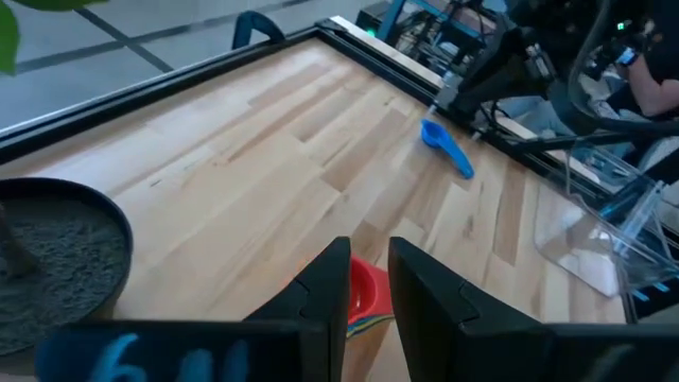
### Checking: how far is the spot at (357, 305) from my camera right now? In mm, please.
302 mm

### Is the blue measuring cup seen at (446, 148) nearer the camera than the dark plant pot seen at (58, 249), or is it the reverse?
the dark plant pot

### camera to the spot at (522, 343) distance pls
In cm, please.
4.1 cm

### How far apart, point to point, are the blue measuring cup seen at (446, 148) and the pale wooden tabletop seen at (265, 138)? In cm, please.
32.3 cm

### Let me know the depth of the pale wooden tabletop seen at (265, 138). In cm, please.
49.2 cm

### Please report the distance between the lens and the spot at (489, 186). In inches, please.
24.3 in

